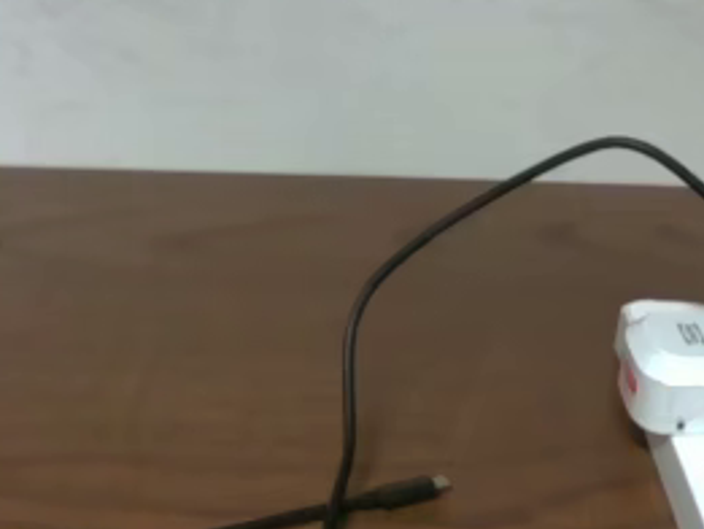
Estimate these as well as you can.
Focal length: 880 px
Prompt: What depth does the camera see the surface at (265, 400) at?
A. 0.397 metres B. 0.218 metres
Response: A

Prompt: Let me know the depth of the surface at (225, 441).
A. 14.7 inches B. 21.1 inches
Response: A

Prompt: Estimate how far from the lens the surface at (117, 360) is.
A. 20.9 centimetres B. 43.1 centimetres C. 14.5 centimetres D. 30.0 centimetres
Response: B

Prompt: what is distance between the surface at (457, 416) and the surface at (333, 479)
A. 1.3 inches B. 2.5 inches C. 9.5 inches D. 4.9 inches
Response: B

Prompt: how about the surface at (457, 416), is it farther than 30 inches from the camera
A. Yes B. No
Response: B

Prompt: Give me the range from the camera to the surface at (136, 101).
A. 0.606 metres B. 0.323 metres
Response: A

